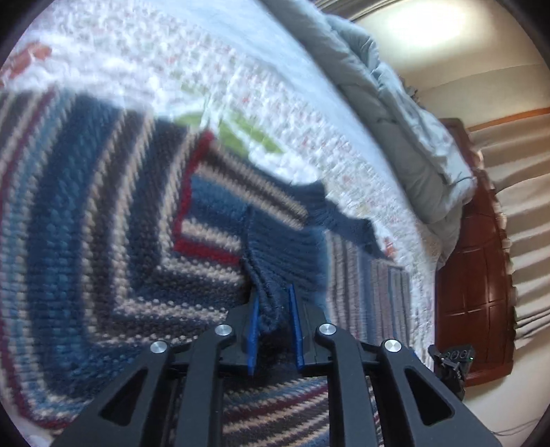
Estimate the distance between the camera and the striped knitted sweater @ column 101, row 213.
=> 79 mm
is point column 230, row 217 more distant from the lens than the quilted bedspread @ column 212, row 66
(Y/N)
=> N
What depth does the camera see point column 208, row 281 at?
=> 115 mm
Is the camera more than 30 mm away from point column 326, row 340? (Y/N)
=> Y
